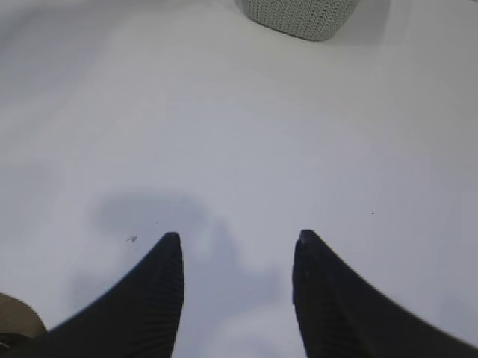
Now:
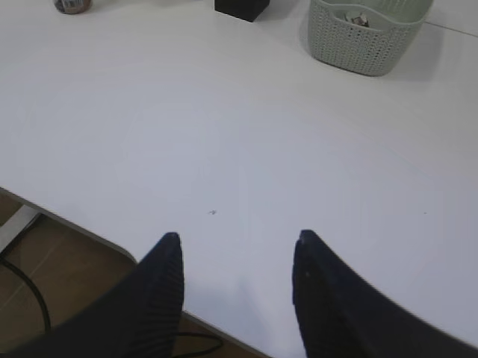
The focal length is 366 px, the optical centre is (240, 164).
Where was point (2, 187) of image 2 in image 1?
out of view
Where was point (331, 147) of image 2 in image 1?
[271, 137]
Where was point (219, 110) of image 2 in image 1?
[135, 95]
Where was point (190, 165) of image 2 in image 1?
[102, 177]
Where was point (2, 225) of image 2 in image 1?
out of view
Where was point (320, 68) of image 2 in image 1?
[257, 32]
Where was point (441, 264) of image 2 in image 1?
[391, 272]
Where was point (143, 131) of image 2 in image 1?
[36, 133]
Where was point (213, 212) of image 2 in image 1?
[134, 239]
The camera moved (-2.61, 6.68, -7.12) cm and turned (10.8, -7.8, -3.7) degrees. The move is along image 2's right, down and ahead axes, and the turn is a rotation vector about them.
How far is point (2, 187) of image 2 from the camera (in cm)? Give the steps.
Same point in image 1: out of view, so can't triangulate
Estimated depth ≈ 38.1 cm
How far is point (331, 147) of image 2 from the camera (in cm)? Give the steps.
Same point in image 1: (271, 137)
Lens distortion: small
With the camera's turn undone = (271, 137) rotated by (-10.8, 7.8, 3.7) degrees = (322, 210)
Shift in y = 210 - 147 = 63 px
Pixels from centre = 210 - 164 = 46 px
Depth = (focal length * move down - pixels from centre * move ahead) / shift = (366 * 6.68 - 46 * (-7.12)) / 63 = (2444.88 - (-327.52)) / 63 = 2772.4 / 63 = 44.0 cm
